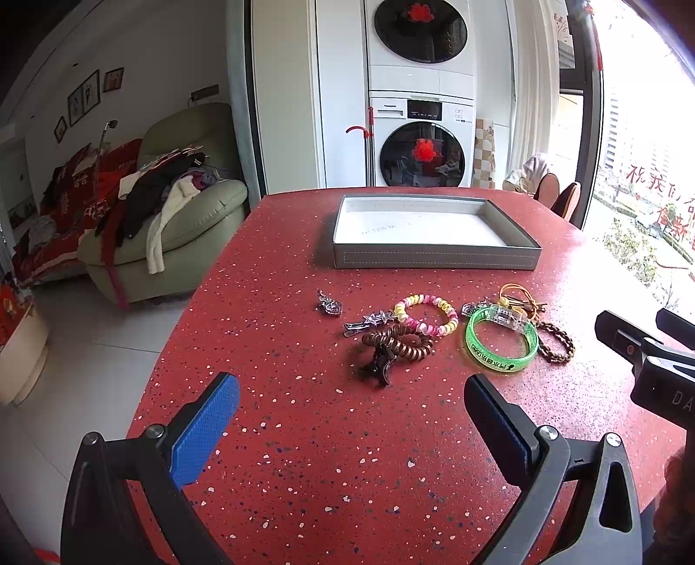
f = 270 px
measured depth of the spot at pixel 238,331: 26.1 cm
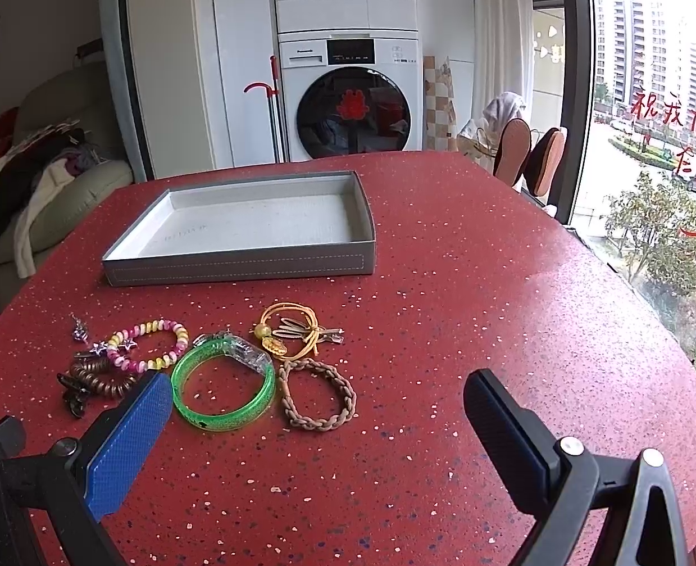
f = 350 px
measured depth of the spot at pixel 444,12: 121.5 cm
